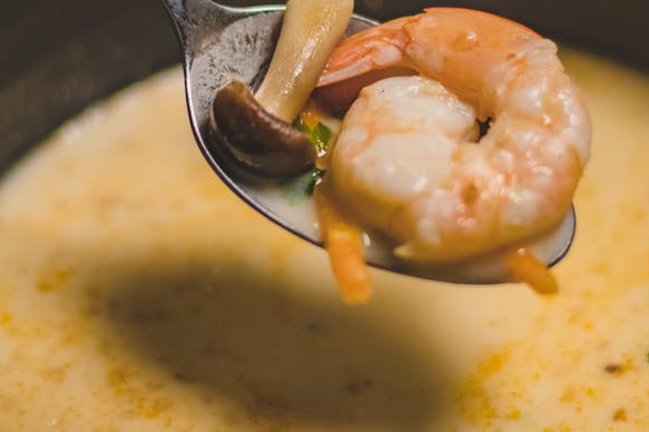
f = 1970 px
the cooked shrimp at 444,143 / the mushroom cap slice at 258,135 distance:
1 in
